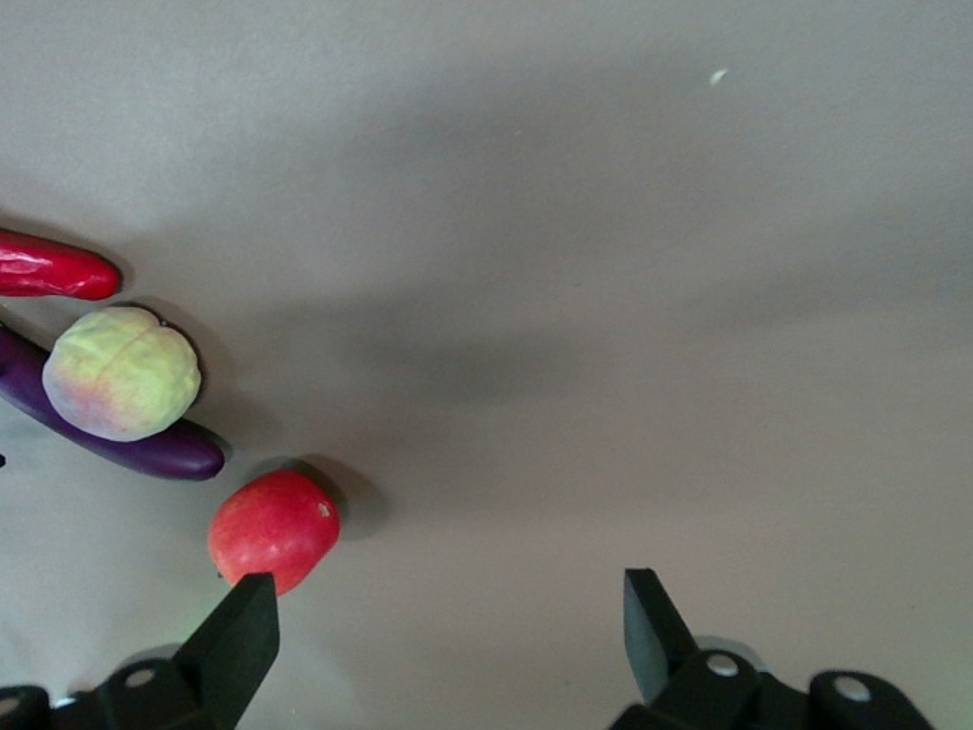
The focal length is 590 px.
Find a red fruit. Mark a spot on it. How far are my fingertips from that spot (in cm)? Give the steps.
Where the fingertips would meet: at (451, 581), depth ≈ 16.4 cm
Red fruit: at (275, 526), depth ≈ 34.9 cm
Ahead = object depth - fingertip depth = 34.9 - 16.4 = 18.5 cm
Right of the fingertips ≈ -11.7 cm
Down from the fingertips ≈ 3.5 cm
Distance = √(ahead² + right² + down²) = √(18.5² + (-11.7)² + 3.5²) = 22.2 cm
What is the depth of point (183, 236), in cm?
31.8
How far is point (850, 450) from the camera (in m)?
0.282
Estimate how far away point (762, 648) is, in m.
0.371
